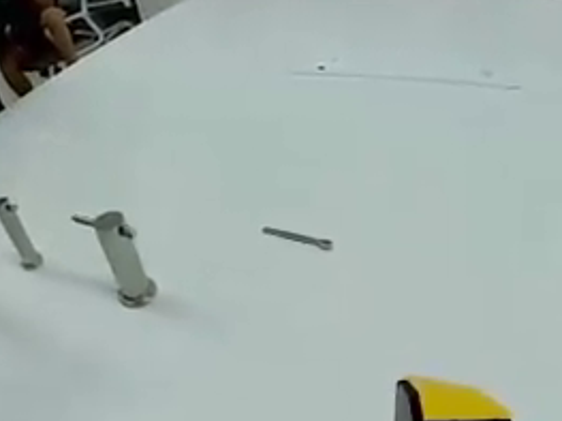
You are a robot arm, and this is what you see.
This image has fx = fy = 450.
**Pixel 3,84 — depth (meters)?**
About 1.937m.

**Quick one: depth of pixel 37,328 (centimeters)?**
About 26.5cm from the camera.

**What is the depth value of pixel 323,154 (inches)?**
Its depth is about 15.9in.

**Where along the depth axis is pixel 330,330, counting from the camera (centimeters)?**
It's about 25.6cm away.

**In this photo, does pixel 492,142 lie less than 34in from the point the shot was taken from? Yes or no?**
yes

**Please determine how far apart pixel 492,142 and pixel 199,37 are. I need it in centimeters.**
Estimated: 55.3cm.

